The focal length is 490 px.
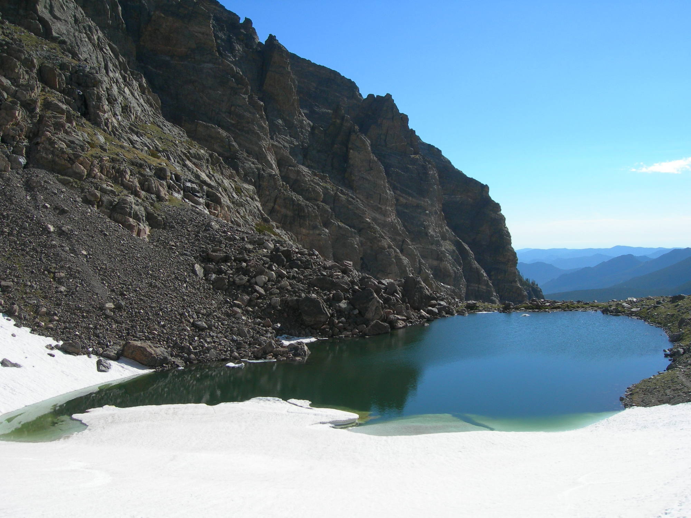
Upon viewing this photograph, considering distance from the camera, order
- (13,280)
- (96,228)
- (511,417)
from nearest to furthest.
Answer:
1. (511,417)
2. (13,280)
3. (96,228)

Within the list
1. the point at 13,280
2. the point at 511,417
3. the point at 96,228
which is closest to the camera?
the point at 511,417

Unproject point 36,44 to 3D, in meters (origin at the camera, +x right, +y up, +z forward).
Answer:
(-41.30, 28.68, 65.38)

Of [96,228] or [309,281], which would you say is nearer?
[96,228]

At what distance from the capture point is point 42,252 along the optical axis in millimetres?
40938

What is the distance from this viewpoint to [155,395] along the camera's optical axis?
111 feet

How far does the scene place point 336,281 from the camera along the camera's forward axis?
60.2m

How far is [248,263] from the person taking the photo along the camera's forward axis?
2205 inches

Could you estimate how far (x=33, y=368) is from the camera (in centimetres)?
3206

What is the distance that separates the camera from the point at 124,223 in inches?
1988

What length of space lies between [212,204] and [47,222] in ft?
81.3

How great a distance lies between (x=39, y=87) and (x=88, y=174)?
14.8 meters

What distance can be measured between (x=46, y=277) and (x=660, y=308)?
81.4m

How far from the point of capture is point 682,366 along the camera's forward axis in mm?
38375

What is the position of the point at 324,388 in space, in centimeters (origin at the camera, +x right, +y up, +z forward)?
(-164, -1017, 3841)

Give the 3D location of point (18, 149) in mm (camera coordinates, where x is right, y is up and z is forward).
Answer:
(-33039, 11036, 49312)

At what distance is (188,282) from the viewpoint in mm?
49781

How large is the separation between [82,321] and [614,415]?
126 ft

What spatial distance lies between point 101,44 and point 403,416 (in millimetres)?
78195

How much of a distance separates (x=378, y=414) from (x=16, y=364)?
77.3 ft

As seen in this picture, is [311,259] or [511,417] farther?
[311,259]

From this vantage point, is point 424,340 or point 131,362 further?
point 424,340

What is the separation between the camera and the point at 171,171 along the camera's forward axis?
6588cm
